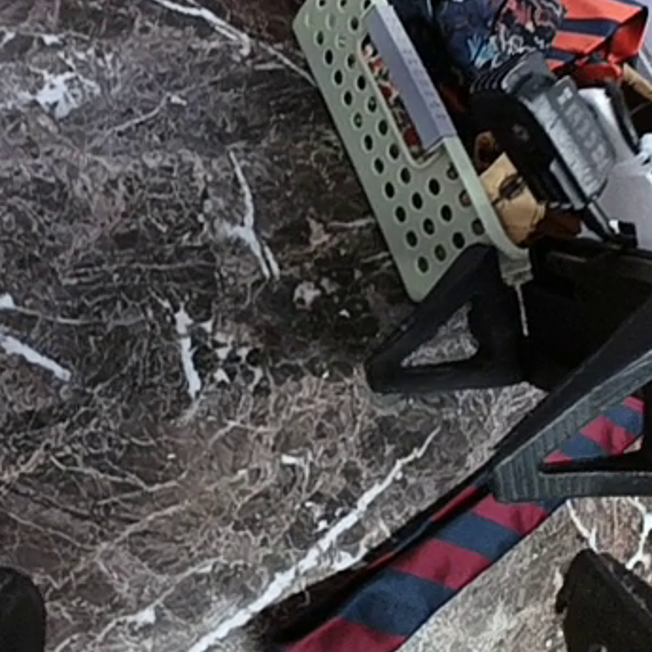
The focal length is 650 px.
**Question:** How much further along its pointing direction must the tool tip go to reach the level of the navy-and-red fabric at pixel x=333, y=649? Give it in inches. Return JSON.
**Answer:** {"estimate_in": 3.6}

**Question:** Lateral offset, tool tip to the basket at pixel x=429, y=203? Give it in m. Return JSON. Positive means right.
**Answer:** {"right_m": 0.065}

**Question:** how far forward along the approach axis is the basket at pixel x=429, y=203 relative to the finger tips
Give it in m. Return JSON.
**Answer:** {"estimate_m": 0.239}

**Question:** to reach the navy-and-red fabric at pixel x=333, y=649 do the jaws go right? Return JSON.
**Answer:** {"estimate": true}

